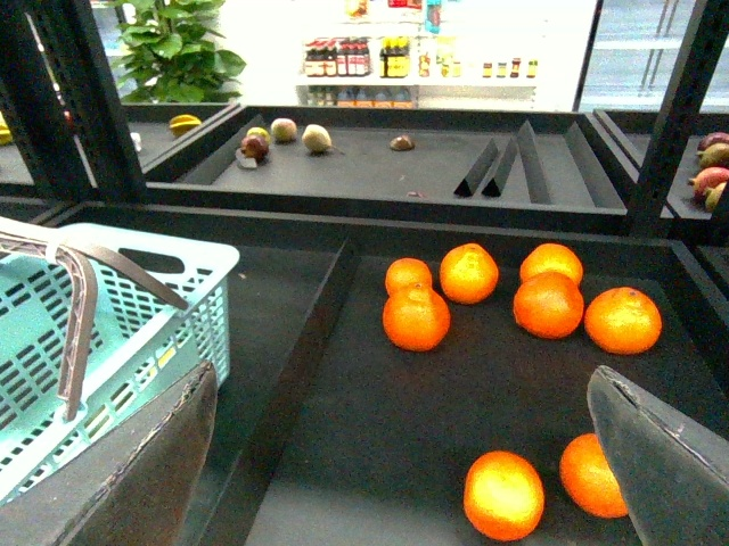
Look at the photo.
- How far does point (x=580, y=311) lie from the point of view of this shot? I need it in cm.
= 64.3
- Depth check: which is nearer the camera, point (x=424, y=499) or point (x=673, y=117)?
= point (x=424, y=499)
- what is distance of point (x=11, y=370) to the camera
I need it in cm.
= 55.6
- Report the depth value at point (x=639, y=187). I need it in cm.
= 76.9
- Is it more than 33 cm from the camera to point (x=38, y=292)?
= Yes
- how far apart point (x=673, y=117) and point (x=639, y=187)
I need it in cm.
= 12.3
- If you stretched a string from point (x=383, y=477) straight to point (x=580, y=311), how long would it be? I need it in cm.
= 36.2
